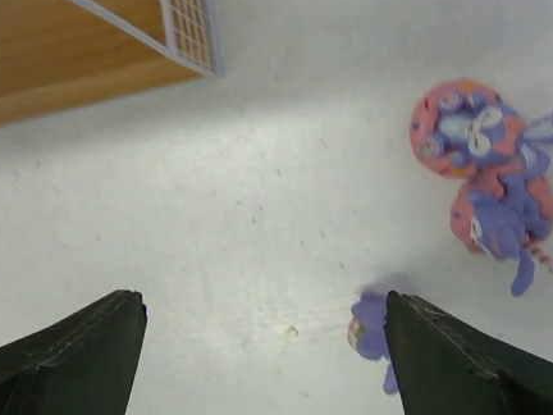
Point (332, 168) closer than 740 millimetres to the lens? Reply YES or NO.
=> YES
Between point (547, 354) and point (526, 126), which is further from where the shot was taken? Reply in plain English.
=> Looks like point (547, 354).
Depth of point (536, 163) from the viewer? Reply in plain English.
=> It's roughly 262 millimetres from the lens.
